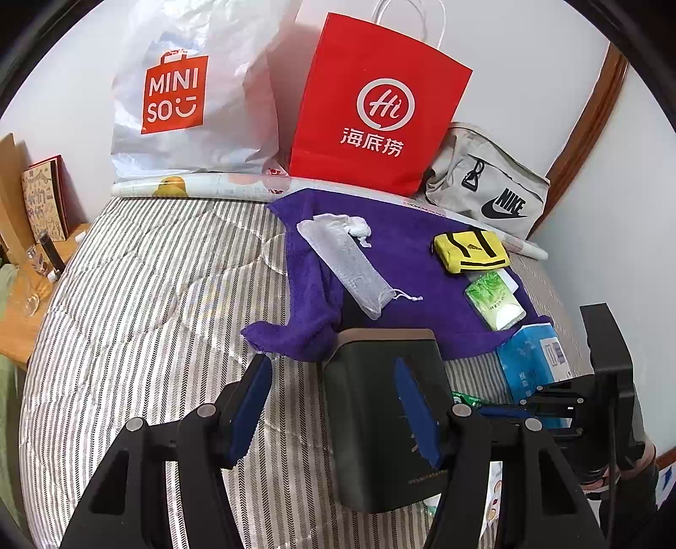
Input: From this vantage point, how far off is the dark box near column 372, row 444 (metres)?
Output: 0.127 m
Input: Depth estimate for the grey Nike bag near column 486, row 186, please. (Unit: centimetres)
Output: 39.2 cm
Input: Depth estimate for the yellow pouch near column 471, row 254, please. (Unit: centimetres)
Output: 30.5 cm
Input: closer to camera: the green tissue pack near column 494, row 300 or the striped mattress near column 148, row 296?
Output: the striped mattress
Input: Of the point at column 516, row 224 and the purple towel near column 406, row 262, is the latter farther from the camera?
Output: no
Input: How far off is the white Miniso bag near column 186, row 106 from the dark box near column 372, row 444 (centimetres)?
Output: 35.4 cm
